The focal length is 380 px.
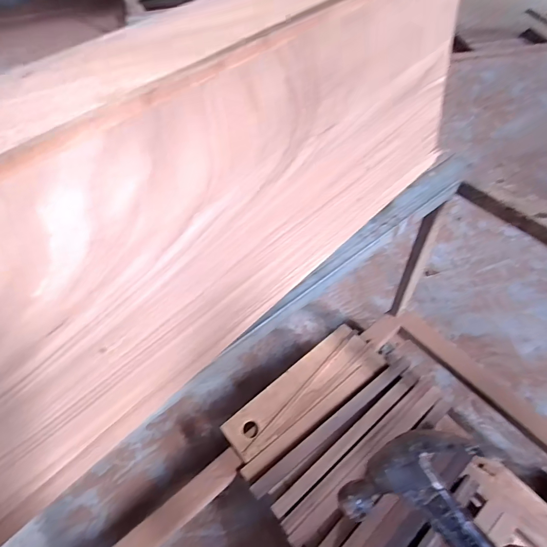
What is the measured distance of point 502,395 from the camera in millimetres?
964

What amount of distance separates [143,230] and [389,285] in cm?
112.2

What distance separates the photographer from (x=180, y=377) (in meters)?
0.478

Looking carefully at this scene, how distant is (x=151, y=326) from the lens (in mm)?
404

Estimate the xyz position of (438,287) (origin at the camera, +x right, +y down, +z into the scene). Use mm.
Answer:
(591, 49, 1348)

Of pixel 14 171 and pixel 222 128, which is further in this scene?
pixel 222 128

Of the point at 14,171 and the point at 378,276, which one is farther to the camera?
the point at 378,276

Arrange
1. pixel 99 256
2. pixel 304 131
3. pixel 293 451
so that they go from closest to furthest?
pixel 99 256, pixel 304 131, pixel 293 451

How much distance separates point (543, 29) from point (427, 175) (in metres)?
2.259

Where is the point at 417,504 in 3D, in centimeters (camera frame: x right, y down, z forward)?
(11.9, 19.0, 31.0)

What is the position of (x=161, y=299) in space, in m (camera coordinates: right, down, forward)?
(-0.118, 0.027, 0.398)

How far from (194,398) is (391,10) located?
1.094 metres

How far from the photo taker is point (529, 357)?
4.046ft

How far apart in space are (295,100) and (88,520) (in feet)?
3.846

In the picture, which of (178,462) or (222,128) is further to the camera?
(178,462)

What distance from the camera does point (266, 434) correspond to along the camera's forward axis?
929 mm

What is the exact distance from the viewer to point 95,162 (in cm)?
28.7

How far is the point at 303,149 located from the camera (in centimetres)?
44.7

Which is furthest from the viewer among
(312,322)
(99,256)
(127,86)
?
(312,322)

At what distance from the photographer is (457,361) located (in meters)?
1.033

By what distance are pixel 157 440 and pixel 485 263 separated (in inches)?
51.96

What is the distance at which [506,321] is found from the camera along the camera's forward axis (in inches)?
49.14

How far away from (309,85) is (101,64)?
8.55 inches
